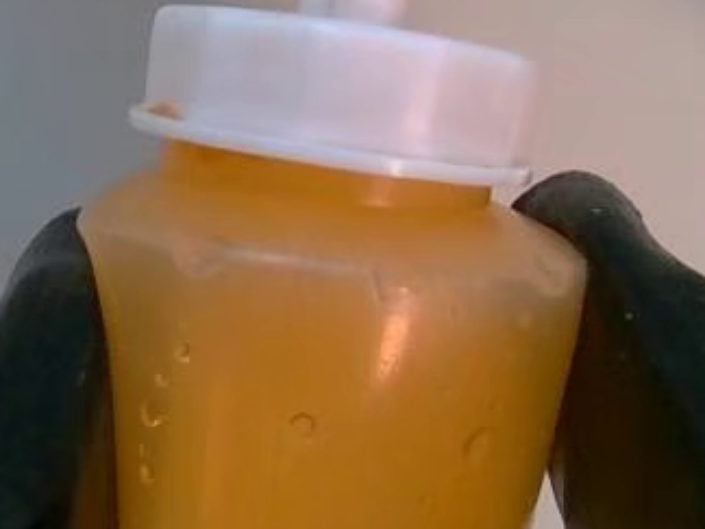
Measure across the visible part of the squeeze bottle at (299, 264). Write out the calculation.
Real size ~ 3.9 cm
Edges: (98, 279), (567, 245)
Size in the image = sqrt((567 - 98)**2 + (279 - 245)**2) = 470 px
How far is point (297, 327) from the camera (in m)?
0.06
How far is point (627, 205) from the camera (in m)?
0.09
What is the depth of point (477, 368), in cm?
6.6
